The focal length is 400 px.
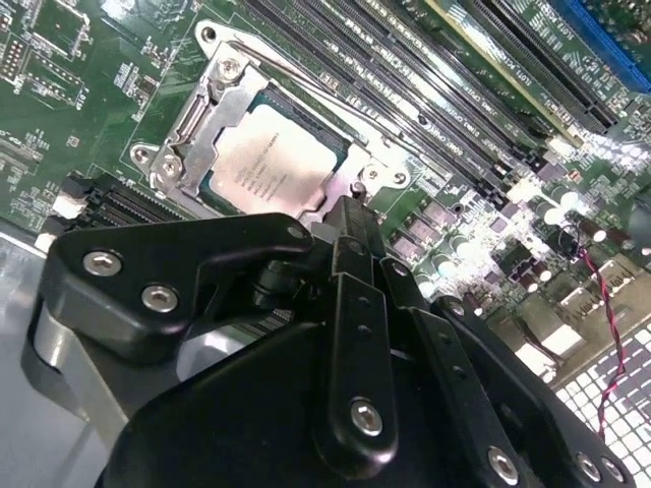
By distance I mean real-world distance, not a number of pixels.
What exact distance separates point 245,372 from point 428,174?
13.5 cm

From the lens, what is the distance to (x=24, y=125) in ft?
0.534

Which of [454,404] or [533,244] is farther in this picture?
[533,244]

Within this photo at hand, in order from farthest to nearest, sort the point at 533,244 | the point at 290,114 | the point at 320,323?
the point at 533,244 → the point at 290,114 → the point at 320,323

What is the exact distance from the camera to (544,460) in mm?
81

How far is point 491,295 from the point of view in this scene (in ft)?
0.689

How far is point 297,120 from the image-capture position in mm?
160

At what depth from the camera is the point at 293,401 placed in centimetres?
6.9

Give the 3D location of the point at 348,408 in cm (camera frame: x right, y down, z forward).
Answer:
(0.4, 2.6, 6.3)

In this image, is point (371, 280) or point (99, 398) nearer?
point (99, 398)

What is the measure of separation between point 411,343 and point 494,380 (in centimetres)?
2.4

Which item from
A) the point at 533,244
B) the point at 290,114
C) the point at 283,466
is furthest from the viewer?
the point at 533,244

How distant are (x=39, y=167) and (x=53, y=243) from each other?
130 mm

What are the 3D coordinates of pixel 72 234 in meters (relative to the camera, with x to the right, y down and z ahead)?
(-0.046, -0.001, 0.073)

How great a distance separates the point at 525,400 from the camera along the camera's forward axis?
0.304 ft

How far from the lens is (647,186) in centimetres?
18.5

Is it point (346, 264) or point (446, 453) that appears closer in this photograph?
point (446, 453)

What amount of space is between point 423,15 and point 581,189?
108mm

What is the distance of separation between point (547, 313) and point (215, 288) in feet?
0.556

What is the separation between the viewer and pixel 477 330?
0.361 ft

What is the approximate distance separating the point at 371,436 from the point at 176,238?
0.055 m

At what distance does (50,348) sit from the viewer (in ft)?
0.236

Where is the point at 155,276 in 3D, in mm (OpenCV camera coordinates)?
(-31, 6, 74)
